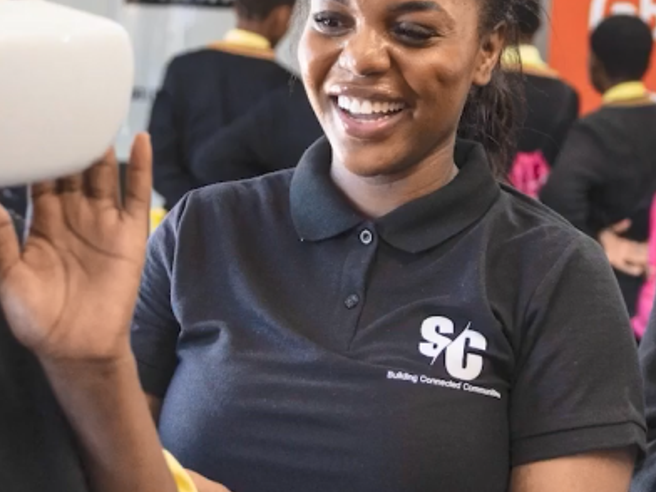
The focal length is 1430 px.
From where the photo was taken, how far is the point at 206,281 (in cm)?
132

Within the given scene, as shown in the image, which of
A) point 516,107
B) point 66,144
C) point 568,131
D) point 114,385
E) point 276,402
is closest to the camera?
point 66,144

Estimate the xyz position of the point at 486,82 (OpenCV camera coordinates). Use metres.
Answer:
(0.16, -0.17, 1.44)

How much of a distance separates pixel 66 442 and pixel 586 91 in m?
5.18

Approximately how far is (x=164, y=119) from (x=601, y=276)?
3.01 metres

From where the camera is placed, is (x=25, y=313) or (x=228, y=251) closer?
(x=25, y=313)

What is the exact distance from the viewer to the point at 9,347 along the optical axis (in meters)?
0.90

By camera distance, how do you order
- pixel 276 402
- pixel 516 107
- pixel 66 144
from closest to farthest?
pixel 66 144 → pixel 276 402 → pixel 516 107

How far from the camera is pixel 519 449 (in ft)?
4.02

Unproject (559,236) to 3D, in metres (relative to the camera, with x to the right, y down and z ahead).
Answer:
(0.21, -0.01, 1.30)

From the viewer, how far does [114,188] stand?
865 millimetres

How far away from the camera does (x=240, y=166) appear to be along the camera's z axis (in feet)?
11.6

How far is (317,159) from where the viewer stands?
1.37 m

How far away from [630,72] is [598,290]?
283cm

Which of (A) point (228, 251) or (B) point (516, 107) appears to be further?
(B) point (516, 107)

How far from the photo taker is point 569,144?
148 inches

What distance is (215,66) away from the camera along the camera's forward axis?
13.8ft

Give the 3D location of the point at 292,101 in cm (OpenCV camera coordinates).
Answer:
(-9, -35, 344)

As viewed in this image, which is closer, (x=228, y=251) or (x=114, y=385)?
(x=114, y=385)

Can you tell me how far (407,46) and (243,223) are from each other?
228mm

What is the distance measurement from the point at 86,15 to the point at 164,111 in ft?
11.4

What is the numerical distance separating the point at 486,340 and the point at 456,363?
33 mm

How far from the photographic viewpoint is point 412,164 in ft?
4.39
